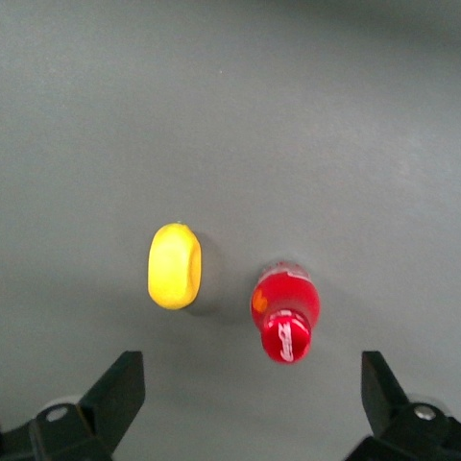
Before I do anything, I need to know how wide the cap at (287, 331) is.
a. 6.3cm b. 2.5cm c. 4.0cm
b
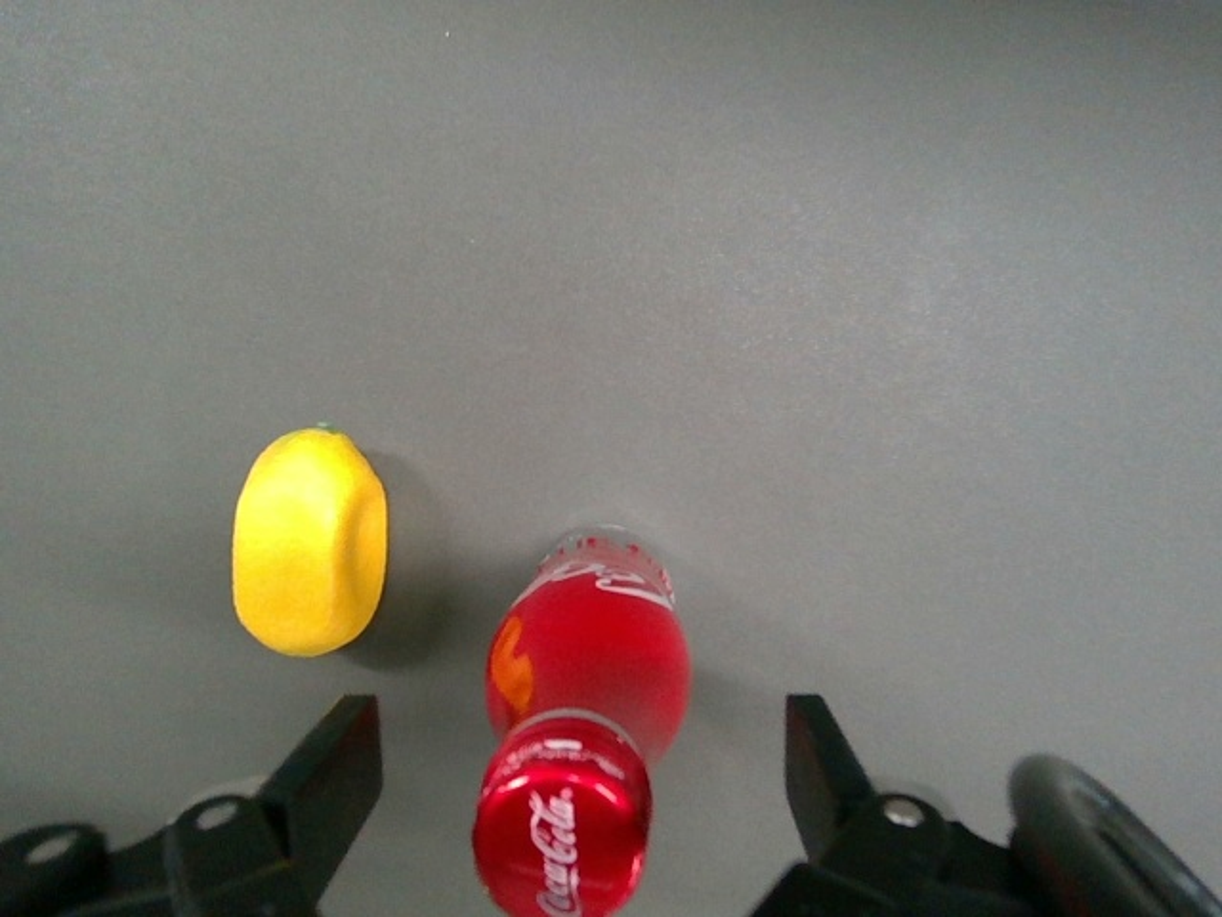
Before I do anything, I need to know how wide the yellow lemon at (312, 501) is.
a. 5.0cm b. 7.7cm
a
